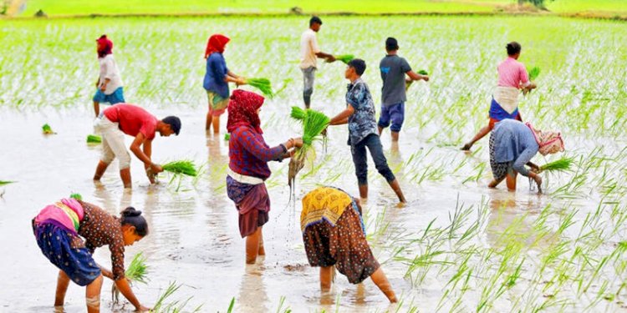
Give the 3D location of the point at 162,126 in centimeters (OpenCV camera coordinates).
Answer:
(-121, -24, 1558)

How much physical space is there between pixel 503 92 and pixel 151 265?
23.3ft

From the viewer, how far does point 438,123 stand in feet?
78.4

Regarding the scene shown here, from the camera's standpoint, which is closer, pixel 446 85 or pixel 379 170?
pixel 379 170

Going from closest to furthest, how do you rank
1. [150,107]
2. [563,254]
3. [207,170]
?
[563,254] < [207,170] < [150,107]

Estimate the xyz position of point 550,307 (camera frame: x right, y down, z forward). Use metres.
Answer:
(1.30, 0.83, 10.67)

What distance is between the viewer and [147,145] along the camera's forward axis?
1717cm

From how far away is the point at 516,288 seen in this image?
11273 millimetres

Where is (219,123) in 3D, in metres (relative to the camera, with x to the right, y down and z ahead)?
(-1.10, -0.39, 22.78)

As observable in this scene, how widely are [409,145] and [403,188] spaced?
13.4ft

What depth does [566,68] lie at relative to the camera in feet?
113

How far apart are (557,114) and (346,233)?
13243 millimetres

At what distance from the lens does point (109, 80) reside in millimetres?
22172

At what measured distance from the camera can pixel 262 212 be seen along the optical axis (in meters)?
12.4

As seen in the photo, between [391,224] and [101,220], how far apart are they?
4581 mm

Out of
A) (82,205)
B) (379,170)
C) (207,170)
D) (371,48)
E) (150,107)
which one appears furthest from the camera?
(371,48)

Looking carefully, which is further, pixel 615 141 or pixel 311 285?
pixel 615 141

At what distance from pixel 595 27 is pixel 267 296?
45.2 m

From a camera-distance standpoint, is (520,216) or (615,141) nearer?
(520,216)

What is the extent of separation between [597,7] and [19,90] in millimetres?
51470

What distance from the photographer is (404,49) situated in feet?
139

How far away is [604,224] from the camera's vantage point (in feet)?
46.3

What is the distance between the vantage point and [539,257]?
12516 millimetres
